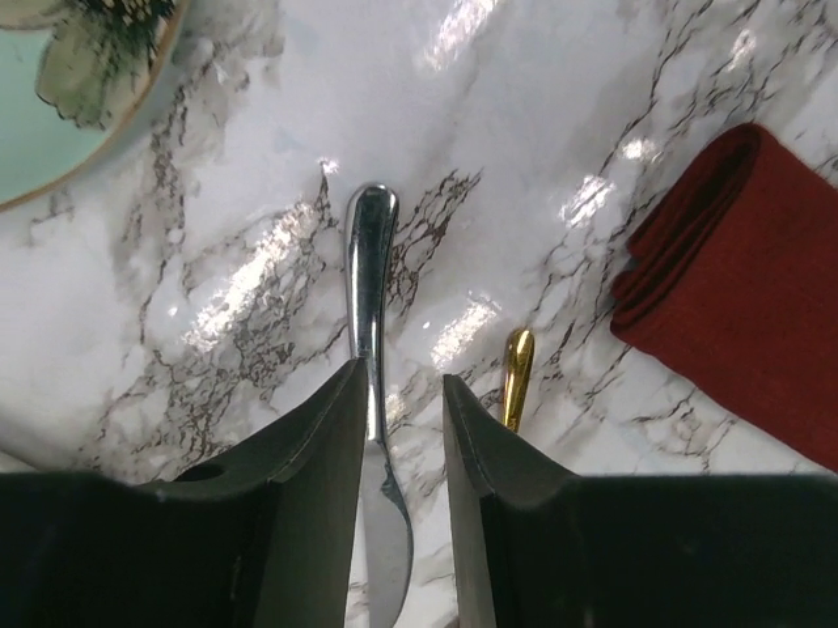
Which is safer from a crop that removes the bottom part of the photo, the gold spoon at <521, 340> or the knife at <373, 206>?
the knife

If motion from the gold spoon at <521, 340>'s position to the knife at <373, 206>'s position continued one more equal step, would it end up to the right or left of the knife at <373, 206>?
left

If a reach ended at the knife at <373, 206> instead of the gold spoon at <521, 340>, which way must the arm go to fix it, right or left?
right

